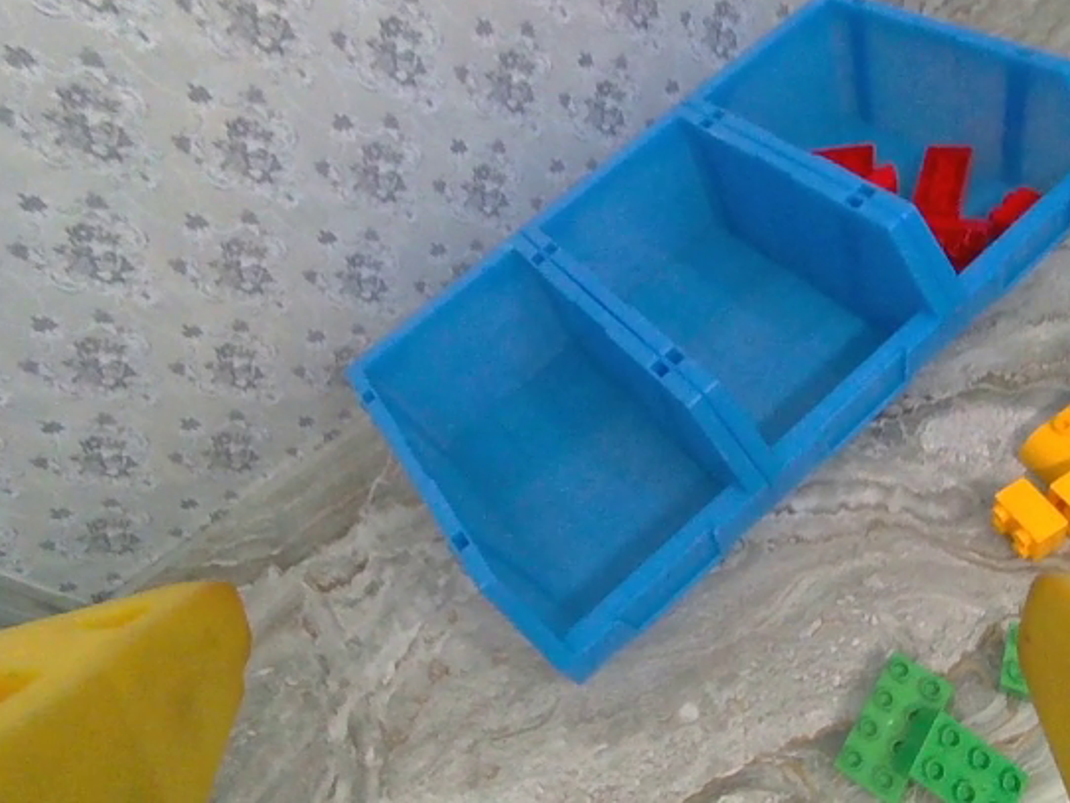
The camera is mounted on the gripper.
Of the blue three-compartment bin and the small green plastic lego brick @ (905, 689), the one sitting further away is the blue three-compartment bin.
